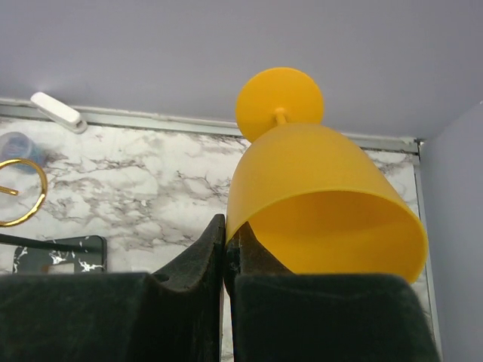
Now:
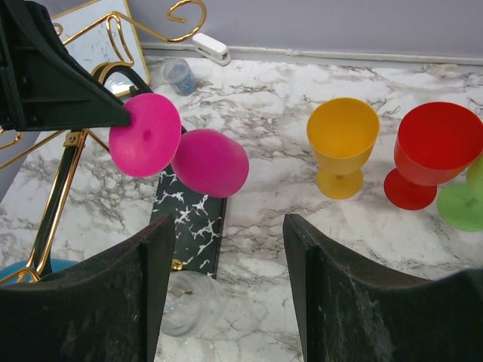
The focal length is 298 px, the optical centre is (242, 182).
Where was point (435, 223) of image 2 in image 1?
hidden
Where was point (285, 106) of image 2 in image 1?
[159, 185]
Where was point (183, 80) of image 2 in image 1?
[25, 158]
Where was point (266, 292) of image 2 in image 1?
out of view
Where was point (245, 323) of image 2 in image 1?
out of view
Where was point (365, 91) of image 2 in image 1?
[237, 166]
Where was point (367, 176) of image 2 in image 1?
hidden
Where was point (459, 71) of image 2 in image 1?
hidden
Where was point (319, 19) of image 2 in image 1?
[185, 94]
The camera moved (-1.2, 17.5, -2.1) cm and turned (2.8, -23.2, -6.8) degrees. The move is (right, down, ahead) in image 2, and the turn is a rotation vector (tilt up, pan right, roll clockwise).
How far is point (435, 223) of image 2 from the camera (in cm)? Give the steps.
Match in image 1: hidden, so can't triangulate
Estimated depth ≈ 43.4 cm
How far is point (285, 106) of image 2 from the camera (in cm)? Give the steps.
Match in image 1: (159, 185)
Lens distortion: small
With the camera's turn undone = (159, 185) rotated by (-2.8, 23.2, 6.8) degrees = (281, 197)
Disparity in y = 197 − 106 = 91 px
Pixels from centre = 197 − 182 = 15 px
Depth = (focal length × move down − pixels from centre × move ahead) ÷ disparity = (298 × 17.5 − 15 × (-2.1)) ÷ 91 = (5215 − (-31.5)) ÷ 91 = 5246.5 ÷ 91 = 57.7 cm
